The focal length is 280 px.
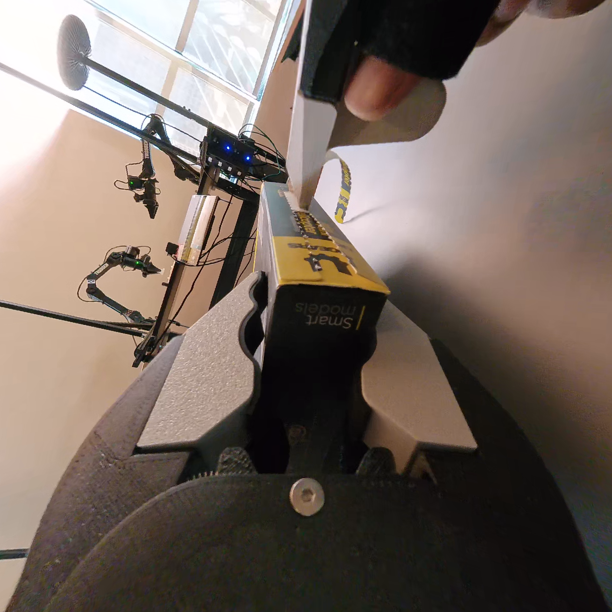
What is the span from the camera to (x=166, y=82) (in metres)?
2.287

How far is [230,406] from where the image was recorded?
0.070 m

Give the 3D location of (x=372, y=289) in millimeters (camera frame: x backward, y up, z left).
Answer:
(-83, 5, -20)

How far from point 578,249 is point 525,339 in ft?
0.115

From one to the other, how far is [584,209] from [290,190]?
15.0 cm

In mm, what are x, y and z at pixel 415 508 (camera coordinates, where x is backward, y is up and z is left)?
(-49, -35, -19)

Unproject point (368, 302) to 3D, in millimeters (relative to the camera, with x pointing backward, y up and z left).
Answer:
(-85, 1, -19)

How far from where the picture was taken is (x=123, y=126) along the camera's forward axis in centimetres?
121.0

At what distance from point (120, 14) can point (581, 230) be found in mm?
3306

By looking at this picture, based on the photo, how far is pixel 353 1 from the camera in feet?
0.250

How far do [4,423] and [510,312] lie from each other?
120.77 inches

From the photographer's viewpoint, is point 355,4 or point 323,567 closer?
point 323,567

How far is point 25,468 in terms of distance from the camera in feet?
6.871

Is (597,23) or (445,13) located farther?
(597,23)

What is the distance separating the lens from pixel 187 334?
0.310ft

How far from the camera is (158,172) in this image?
2.212m

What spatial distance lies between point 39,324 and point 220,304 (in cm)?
271.4

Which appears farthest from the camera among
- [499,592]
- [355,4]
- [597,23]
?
[597,23]

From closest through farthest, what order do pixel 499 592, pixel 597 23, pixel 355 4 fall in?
pixel 499 592
pixel 355 4
pixel 597 23

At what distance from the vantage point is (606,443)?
7.9 centimetres

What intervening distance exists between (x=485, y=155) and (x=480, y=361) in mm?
105

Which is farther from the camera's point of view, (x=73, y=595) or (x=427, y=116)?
(x=427, y=116)

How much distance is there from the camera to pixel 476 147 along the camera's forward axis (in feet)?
0.492
